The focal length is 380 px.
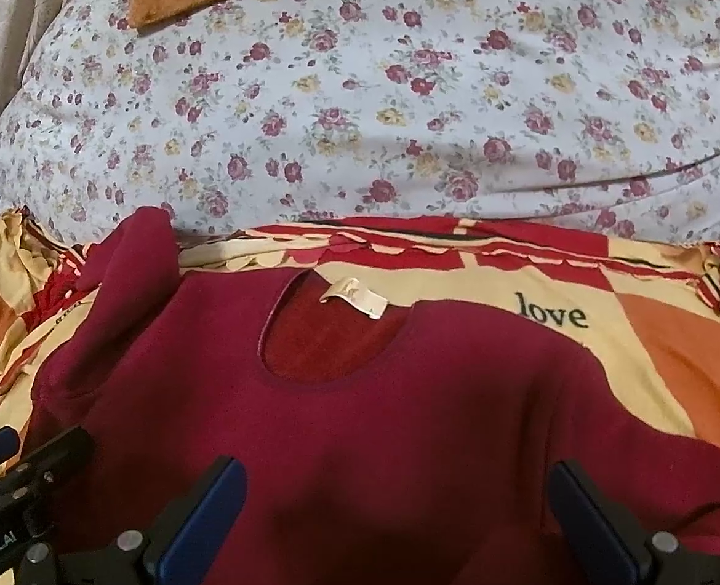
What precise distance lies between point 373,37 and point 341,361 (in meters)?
0.34

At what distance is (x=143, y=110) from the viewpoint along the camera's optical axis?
1.345 feet

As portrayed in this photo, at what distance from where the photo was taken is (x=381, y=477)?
6.12 inches

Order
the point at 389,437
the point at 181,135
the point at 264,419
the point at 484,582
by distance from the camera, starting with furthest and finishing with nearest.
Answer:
the point at 181,135 → the point at 264,419 → the point at 389,437 → the point at 484,582

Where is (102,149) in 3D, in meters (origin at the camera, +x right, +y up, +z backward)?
(-0.377, 0.226, -0.431)

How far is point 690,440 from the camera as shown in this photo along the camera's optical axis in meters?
0.12

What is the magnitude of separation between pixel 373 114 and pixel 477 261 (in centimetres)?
17.5

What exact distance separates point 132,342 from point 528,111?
401 millimetres

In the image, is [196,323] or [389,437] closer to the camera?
[389,437]

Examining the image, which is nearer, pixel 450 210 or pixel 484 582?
pixel 484 582

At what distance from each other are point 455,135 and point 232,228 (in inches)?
9.96

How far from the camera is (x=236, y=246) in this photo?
382 millimetres

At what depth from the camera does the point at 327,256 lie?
0.34 meters

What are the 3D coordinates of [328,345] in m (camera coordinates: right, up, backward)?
(-0.020, -0.032, -0.232)

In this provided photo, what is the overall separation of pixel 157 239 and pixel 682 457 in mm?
390

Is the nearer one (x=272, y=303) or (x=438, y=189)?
(x=272, y=303)

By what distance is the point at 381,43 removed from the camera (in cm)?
34.2

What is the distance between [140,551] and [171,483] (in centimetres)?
13.0

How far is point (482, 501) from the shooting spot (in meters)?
0.14

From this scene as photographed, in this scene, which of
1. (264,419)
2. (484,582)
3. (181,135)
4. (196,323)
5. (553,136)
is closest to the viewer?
(484,582)

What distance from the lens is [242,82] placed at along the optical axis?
0.37 metres

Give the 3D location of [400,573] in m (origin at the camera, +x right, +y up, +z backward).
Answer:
(0.014, -0.110, -0.118)

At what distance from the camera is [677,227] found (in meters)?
0.29
